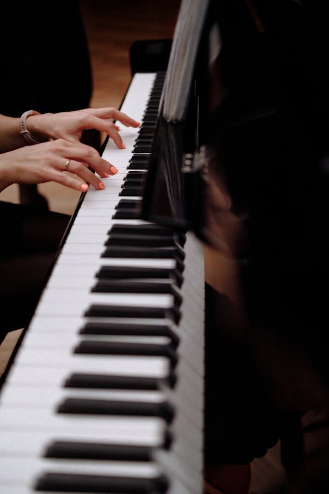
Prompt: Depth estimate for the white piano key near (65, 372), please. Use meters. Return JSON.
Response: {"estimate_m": 0.439}

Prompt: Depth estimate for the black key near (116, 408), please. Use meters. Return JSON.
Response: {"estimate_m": 0.420}

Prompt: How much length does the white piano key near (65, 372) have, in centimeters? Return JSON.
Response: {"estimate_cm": 13.8}

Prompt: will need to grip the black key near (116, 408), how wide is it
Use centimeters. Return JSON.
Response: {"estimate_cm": 1.1}

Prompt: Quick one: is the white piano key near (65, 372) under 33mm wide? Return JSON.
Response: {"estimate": true}

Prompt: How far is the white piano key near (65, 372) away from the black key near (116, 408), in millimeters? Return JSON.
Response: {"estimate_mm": 56}

